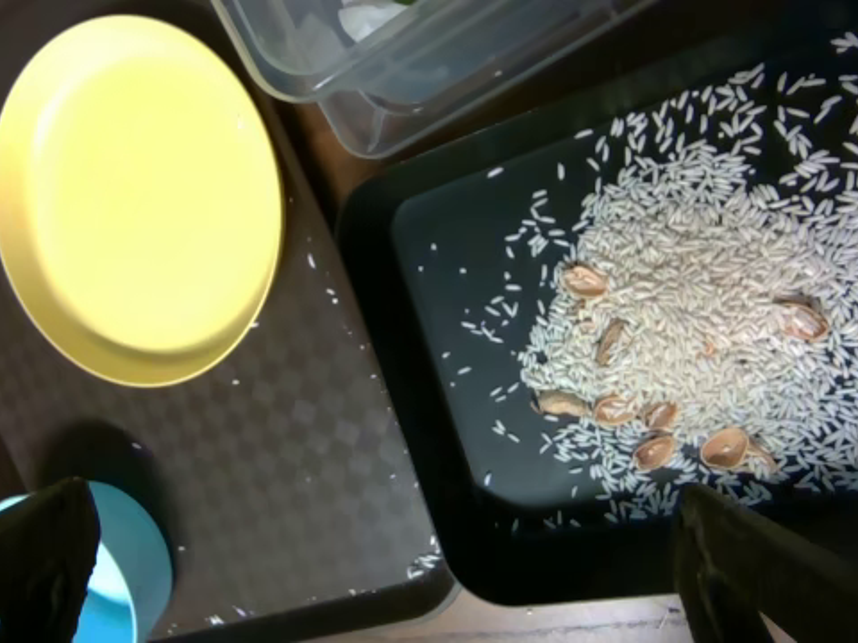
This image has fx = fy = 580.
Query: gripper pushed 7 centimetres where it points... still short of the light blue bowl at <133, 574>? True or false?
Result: true
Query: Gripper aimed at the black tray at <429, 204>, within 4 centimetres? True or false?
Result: true
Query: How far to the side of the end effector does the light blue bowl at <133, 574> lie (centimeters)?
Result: left: 13.1 centimetres
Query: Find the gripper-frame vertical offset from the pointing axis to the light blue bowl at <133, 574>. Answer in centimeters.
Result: down: 18.2 centimetres
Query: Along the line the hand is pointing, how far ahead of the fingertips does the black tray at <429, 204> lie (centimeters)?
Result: around 18.4 centimetres
